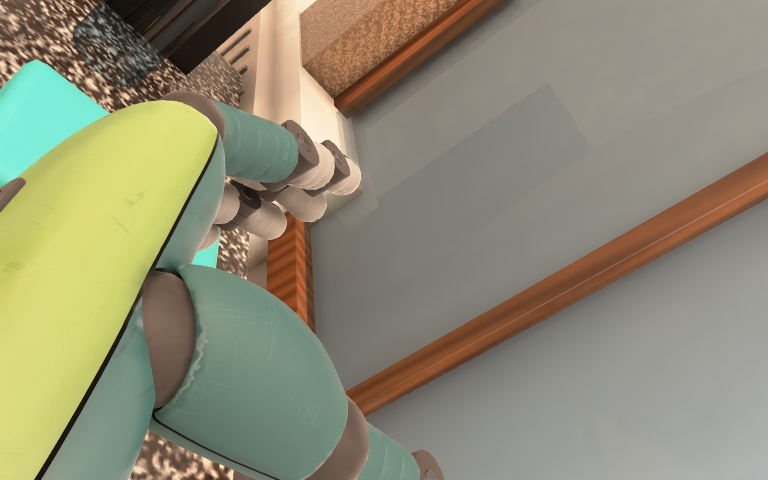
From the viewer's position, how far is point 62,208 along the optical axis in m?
0.093

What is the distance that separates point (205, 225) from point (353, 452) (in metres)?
0.053

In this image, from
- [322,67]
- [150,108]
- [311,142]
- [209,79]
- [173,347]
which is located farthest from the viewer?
[322,67]

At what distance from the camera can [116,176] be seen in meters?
0.102

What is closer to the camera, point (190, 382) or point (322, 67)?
point (190, 382)

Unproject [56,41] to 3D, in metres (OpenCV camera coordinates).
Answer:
(-0.306, -0.185, 0.576)

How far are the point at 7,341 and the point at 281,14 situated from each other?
110.1 centimetres

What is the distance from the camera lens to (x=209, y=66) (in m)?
0.826

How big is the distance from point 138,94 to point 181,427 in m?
0.617

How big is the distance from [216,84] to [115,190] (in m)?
0.762

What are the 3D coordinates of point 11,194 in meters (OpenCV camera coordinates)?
(-0.060, -0.007, 0.099)

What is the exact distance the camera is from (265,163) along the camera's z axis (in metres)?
0.161

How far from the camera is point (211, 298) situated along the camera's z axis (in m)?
0.098

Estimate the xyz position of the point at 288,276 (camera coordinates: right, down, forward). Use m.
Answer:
(-0.112, 0.043, 0.724)

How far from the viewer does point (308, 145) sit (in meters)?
0.182

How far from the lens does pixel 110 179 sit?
0.330ft

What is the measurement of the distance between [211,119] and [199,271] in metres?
0.048

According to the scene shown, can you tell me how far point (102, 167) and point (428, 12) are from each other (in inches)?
32.45

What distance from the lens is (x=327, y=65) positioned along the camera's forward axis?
0.894 metres

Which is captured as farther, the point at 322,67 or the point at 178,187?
the point at 322,67

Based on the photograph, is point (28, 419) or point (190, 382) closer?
point (28, 419)

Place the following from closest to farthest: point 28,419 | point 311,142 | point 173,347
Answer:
1. point 28,419
2. point 173,347
3. point 311,142

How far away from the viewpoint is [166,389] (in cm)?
9.5
